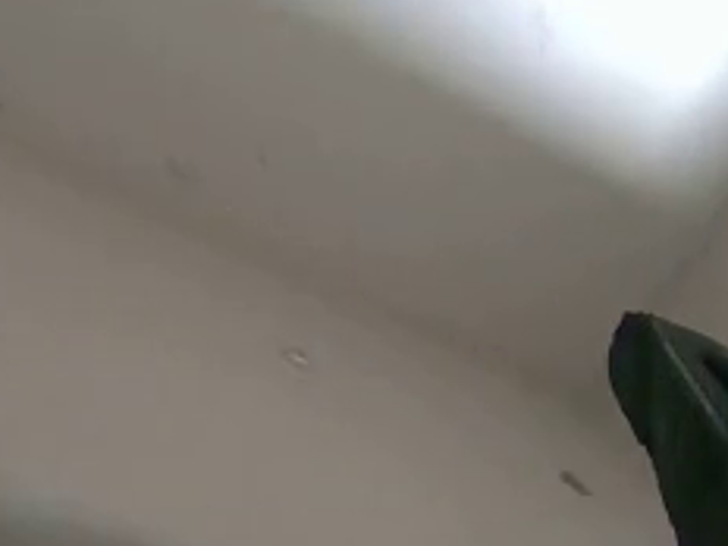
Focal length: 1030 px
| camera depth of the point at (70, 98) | 9.5 inches |
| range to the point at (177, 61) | 9.7 inches |
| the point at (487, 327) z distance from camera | 11.7 inches |
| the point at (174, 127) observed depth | 9.9 inches |
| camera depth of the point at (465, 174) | 11.0 inches |
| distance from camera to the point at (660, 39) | 10.8 inches |
